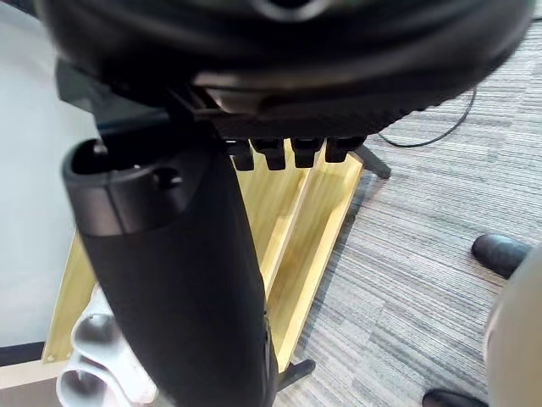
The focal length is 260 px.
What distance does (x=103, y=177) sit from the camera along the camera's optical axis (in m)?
0.044

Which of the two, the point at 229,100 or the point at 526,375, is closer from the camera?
the point at 229,100

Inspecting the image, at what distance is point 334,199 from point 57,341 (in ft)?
1.909

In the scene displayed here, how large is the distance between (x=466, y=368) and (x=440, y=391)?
0.220 ft

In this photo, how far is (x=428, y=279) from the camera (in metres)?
0.545

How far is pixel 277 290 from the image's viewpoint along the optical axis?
2.030ft

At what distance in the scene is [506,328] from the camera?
173 millimetres

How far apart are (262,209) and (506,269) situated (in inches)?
17.92

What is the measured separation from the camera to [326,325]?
665 millimetres

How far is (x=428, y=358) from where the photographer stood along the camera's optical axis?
20.60 inches

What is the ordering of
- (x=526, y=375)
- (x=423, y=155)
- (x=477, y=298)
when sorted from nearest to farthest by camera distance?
1. (x=526, y=375)
2. (x=477, y=298)
3. (x=423, y=155)

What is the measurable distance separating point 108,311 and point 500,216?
2.260 ft

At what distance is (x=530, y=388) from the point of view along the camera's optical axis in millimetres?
138

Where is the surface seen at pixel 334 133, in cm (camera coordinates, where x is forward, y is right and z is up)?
(6.7, 1.5, 2.0)

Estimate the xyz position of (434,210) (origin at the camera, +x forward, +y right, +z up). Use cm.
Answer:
(55.8, 34.6, -0.6)

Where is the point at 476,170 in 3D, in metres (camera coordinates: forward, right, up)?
(0.523, 0.410, 0.078)

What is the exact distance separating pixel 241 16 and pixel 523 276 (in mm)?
236

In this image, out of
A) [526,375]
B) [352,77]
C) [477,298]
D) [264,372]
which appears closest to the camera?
[352,77]

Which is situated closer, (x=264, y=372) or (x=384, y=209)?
(x=264, y=372)

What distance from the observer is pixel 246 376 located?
7.3cm

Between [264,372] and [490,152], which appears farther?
[490,152]

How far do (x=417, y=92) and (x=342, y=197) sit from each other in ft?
1.805

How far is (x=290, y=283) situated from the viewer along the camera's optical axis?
0.613 m
